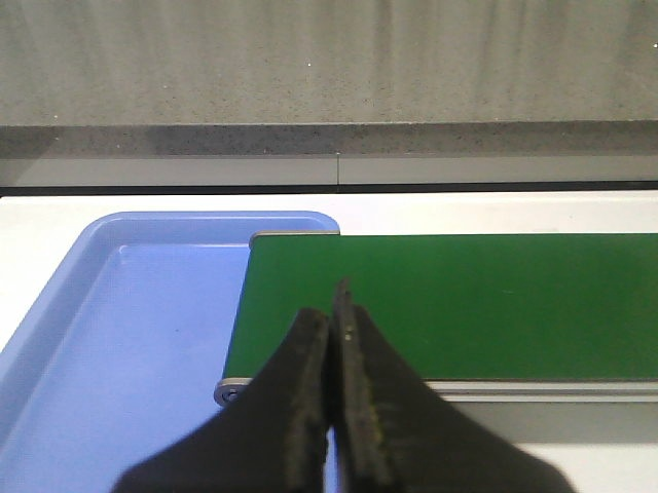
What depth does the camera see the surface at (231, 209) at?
Around 60.0 cm.
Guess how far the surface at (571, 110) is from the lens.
58.0 cm or so.
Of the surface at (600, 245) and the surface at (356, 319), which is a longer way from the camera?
The surface at (600, 245) is the more distant one.
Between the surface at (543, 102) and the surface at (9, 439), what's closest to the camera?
The surface at (9, 439), it seems.
